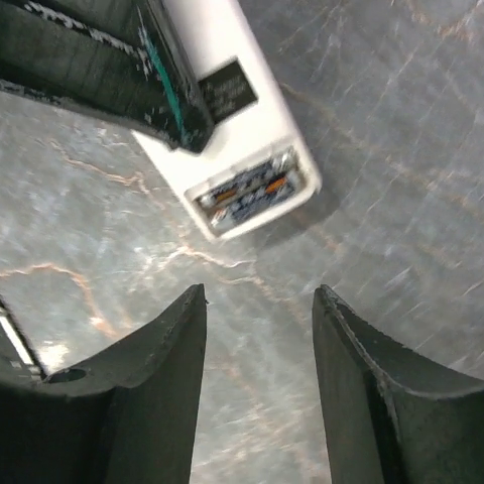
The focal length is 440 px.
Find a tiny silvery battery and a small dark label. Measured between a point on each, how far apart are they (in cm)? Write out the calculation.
Tiny silvery battery: at (249, 178), depth: about 17.6 cm
Small dark label: at (226, 86), depth: about 14.9 cm
Difference across the image: about 2.9 cm
Depth difference = 17.6 - 14.9 = 2.7 cm
Straight-line distance = sqrt(difference across the image^2 + depth difference^2) = sqrt(2.9^2 + 2.7^2) = 4.0 cm
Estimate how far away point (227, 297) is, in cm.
22.5
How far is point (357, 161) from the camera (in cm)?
21.2
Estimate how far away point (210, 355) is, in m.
0.226
